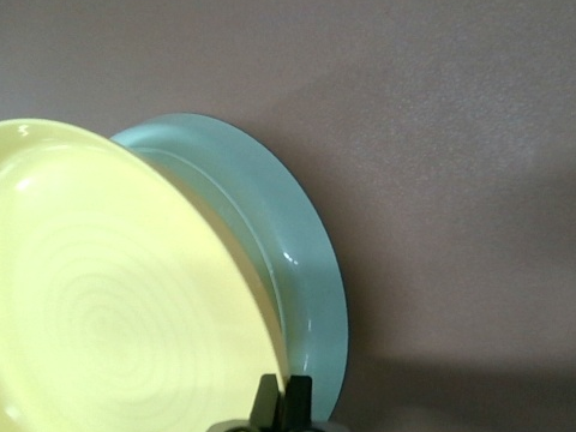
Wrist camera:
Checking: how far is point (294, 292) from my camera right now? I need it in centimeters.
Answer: approx. 19.9 cm
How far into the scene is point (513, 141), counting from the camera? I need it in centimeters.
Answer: approx. 15.1 cm
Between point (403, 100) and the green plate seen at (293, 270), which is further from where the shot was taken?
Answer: the green plate seen at (293, 270)
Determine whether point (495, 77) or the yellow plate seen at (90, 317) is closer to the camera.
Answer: point (495, 77)
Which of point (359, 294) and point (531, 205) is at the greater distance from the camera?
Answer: point (359, 294)
